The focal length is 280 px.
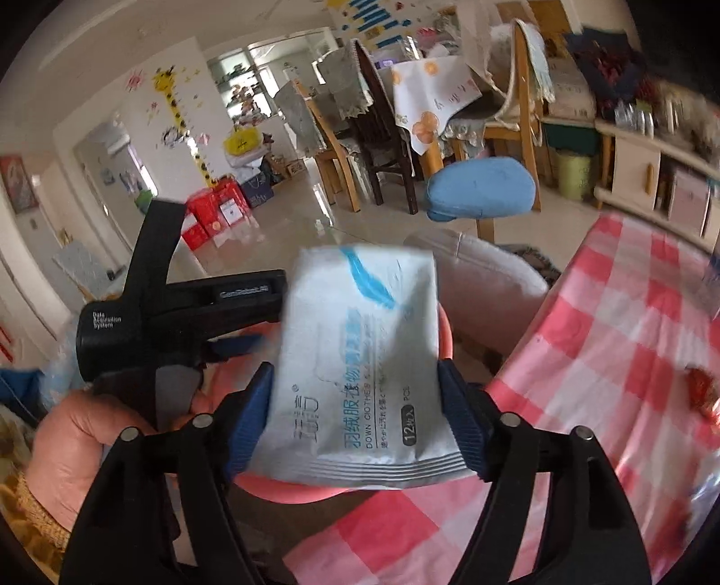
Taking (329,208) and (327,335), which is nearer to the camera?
(327,335)

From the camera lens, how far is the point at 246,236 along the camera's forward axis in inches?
83.98

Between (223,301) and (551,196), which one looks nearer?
(223,301)

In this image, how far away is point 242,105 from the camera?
2934 mm

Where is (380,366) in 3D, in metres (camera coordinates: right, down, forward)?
(0.010, 0.031, 0.114)

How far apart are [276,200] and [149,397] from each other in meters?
2.78

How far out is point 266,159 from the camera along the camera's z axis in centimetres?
274.0

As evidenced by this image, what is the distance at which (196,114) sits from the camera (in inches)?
84.72

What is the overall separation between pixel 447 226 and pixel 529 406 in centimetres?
115.4

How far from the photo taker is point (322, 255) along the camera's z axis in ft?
0.44

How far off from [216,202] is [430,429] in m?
2.89

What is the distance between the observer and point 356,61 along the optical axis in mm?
819

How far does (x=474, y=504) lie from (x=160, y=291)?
22.9 centimetres

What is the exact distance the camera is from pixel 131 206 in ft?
7.19

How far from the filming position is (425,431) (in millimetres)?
100

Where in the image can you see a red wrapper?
(702,387)

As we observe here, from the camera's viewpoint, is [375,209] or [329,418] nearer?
[329,418]

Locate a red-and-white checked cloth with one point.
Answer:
(608, 360)

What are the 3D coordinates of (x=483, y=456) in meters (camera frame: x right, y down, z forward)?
(0.037, 0.048, 0.064)
